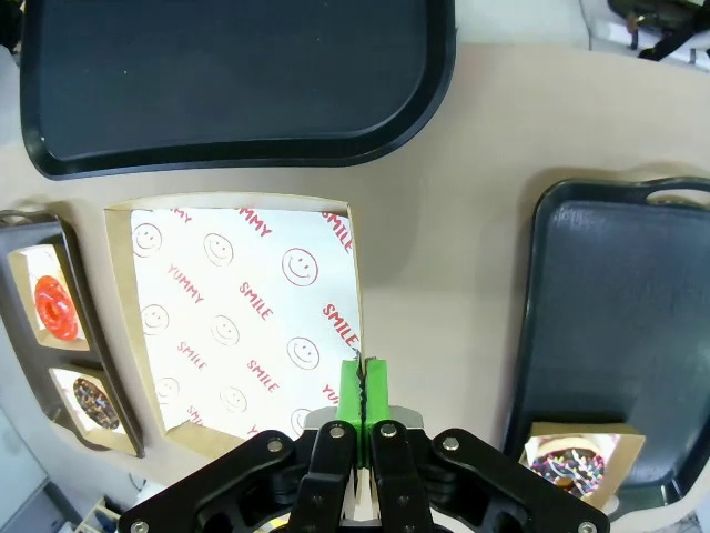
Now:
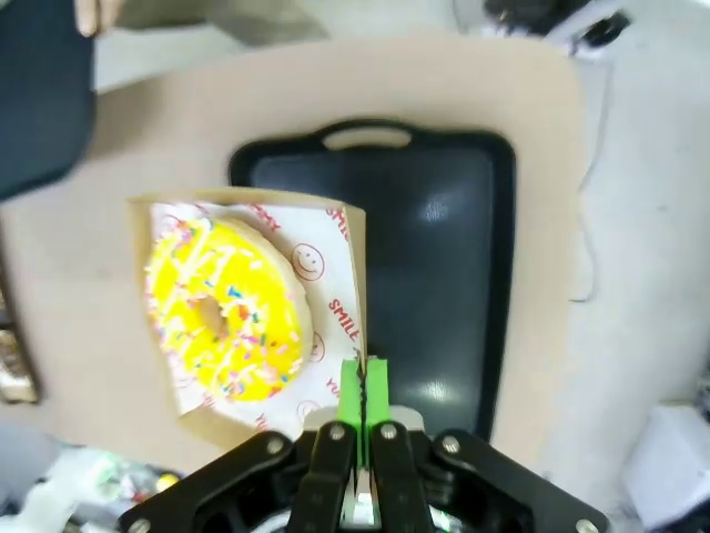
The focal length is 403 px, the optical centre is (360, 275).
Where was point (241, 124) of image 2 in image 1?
[545, 147]
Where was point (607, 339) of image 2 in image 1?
hidden
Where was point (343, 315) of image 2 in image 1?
moved
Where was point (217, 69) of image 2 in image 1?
[515, 62]
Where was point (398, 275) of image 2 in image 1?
[675, 341]
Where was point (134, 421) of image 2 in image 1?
hidden
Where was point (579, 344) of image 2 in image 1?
hidden
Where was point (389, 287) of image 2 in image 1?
[665, 352]
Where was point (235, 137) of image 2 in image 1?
[535, 162]
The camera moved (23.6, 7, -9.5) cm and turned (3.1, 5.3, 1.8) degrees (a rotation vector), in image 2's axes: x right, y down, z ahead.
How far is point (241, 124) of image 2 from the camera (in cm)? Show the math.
Match in image 1: (545, 147)
Lens distortion: too large to triangulate
Depth by eye: about 38.7 cm
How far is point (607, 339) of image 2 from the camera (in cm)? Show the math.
Match in image 1: hidden, so can't triangulate
Depth by eye: about 131.5 cm
